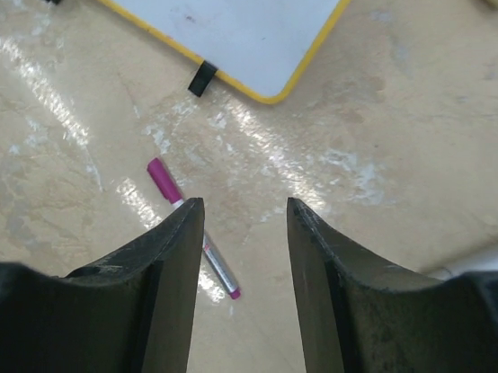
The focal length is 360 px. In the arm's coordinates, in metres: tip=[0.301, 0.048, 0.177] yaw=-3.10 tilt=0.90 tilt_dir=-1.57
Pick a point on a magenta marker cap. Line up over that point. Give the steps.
Magenta marker cap: pixel (155, 168)
Spot straight below the gripper: (236, 187)
Offset right in the image ≈ -0.070 m
Offset up in the image ≈ 0.017 m
Image right, in the arm's axes = (cos(yaw), sin(yaw)) = (cos(-3.10), sin(-3.10)) = (-0.999, -0.042)
Image up, in the arm's axes = (-sin(yaw), cos(yaw)) = (0.042, -0.999)
Move = offset right * image right + offset up * image up = -0.070 * (-0.999, -0.042) + 0.017 * (0.042, -0.999) = (0.071, -0.014) m
Target = tip + move = (0.301, 0.048) + (0.071, -0.014) = (0.372, 0.034) m
Length of the move = sqrt(0.071^2 + (-0.014)^2) = 0.072 m
Lined up before the move (within 0.02 m)? 0.072 >= 0.02, so no
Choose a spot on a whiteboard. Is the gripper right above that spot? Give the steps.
Whiteboard: pixel (247, 4)
Spot straight below the gripper: (236, 187)
Offset right in the image ≈ 0.008 m
Offset up in the image ≈ 0.135 m
Image right, in the arm's axes = (cos(yaw), sin(yaw)) = (cos(-3.10), sin(-3.10)) = (-0.999, -0.042)
Image up, in the arm's axes = (-sin(yaw), cos(yaw)) = (0.042, -0.999)
Move = offset right * image right + offset up * image up = 0.008 * (-0.999, -0.042) + 0.135 * (0.042, -0.999) = (-0.002, -0.135) m
Target = tip + move = (0.301, 0.048) + (-0.002, -0.135) = (0.299, -0.087) m
Length of the move = sqrt((-0.002)^2 + (-0.135)^2) = 0.135 m
Lined up (within 0.02 m)? 0.135 >= 0.02, so no
